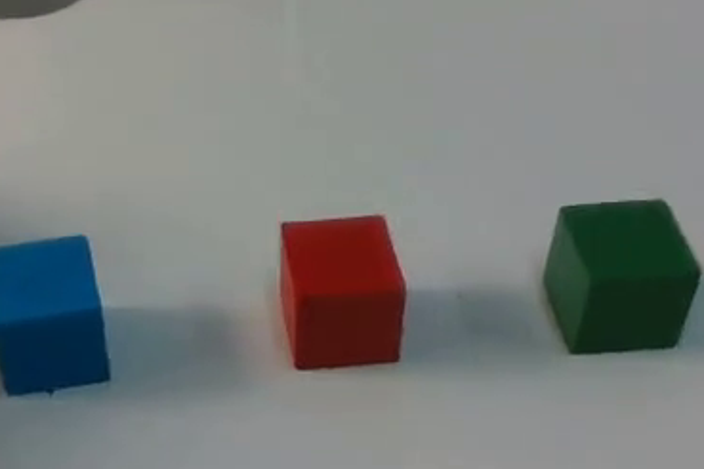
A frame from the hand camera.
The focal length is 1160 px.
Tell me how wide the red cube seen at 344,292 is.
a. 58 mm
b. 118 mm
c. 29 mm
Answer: a
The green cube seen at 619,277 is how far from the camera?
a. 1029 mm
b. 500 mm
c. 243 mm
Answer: b
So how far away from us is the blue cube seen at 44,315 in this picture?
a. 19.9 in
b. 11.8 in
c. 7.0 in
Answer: a
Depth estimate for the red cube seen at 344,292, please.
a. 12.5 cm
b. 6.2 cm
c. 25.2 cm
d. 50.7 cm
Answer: d
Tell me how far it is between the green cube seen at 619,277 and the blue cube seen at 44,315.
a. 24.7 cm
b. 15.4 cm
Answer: a
